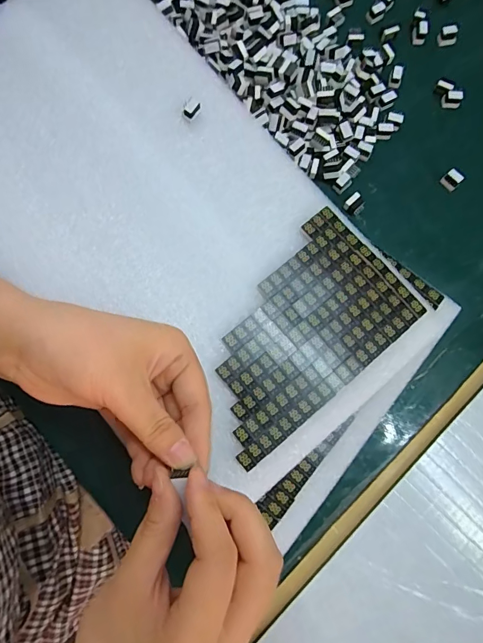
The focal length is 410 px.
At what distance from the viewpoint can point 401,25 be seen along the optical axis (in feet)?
1.11

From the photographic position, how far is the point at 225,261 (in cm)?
27.8

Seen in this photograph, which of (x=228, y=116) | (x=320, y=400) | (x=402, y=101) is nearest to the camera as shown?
(x=320, y=400)

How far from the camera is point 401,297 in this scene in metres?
0.27

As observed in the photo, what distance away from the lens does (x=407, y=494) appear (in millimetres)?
274

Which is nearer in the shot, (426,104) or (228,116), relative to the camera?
(228,116)

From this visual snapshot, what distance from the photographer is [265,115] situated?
307mm

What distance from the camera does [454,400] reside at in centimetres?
28.8

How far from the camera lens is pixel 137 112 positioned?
29.2 centimetres

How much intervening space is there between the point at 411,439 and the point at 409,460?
0.01m

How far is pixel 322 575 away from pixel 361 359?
14.2cm

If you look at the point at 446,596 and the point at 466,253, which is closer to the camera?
the point at 446,596

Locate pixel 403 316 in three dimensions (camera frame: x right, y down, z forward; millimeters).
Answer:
(106, -3, 270)

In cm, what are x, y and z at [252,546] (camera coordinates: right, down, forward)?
(0.5, 10.1, 18.2)

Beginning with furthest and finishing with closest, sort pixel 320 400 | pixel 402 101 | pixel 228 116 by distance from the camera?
pixel 402 101 > pixel 228 116 > pixel 320 400

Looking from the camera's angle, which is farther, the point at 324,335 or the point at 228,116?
the point at 228,116

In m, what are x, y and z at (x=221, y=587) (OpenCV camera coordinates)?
(-0.008, 0.111, 0.169)

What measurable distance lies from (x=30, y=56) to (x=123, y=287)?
0.19 metres

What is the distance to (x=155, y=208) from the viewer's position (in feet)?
0.93

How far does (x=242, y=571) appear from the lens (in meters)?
0.18

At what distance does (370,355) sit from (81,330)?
175 millimetres

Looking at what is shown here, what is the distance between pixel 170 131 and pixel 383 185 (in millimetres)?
167

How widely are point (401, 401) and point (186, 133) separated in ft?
0.80
